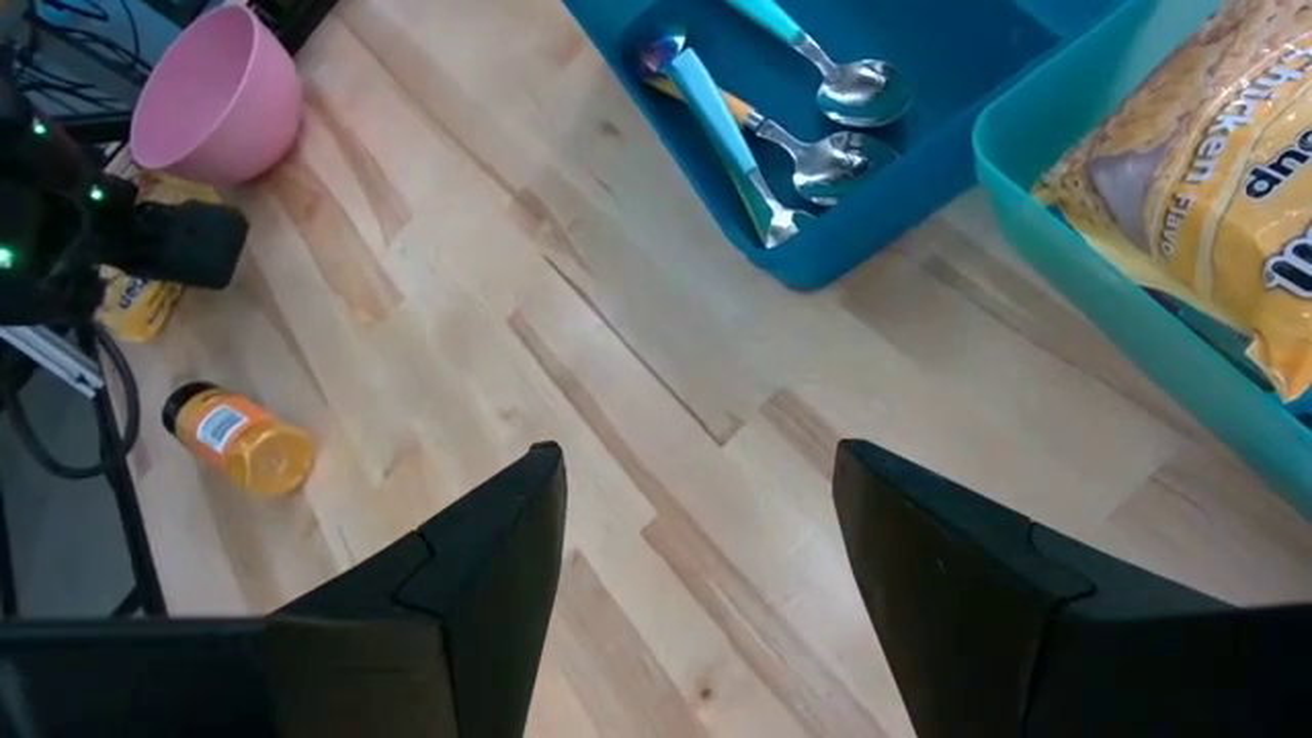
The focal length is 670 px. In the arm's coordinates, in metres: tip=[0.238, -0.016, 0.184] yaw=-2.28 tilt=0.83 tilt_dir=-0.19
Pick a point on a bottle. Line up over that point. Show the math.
Bottle: at (242, 441)
Where the gripper would land: (910, 551)
Offset right in the image ≈ -0.369 m
Offset up in the image ≈ 0.072 m
Image right, in the arm's axes = (cos(yaw), sin(yaw)) = (cos(-2.28), sin(-2.28)) = (-0.651, -0.759)
Image up, in the arm's axes = (-sin(yaw), cos(yaw)) = (0.759, -0.651)
Move = offset right × image right + offset up × image up = -0.369 × (-0.651, -0.759) + 0.072 × (0.759, -0.651) = (0.295, 0.233) m
New position = tip + move = (0.238, -0.016) + (0.295, 0.233) = (0.533, 0.217) m
Distance to move = √(0.295² + 0.233²) = 0.376 m
Lined up before the move (within 0.02 m)? 0.376 ≥ 0.02, so no
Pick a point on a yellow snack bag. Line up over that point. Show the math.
Yellow snack bag: at (1181, 185)
Where the gripper would land: (910, 551)
Offset right in the image ≈ 0.100 m
Offset up in the image ≈ 0.097 m
Image right, in the arm's axes = (cos(yaw), sin(yaw)) = (cos(-2.28), sin(-2.28)) = (-0.651, -0.759)
Image up, in the arm's axes = (-sin(yaw), cos(yaw)) = (0.759, -0.651)
Move = offset right × image right + offset up × image up = 0.100 × (-0.651, -0.759) + 0.097 × (0.759, -0.651) = (0.009, -0.139) m
New position = tip + move = (0.238, -0.016) + (0.009, -0.139) = (0.247, -0.155) m
Distance to move = √(0.009² + (-0.139)²) = 0.139 m
Lined up before the move (within 0.02 m)? 0.139 ≥ 0.02, so no
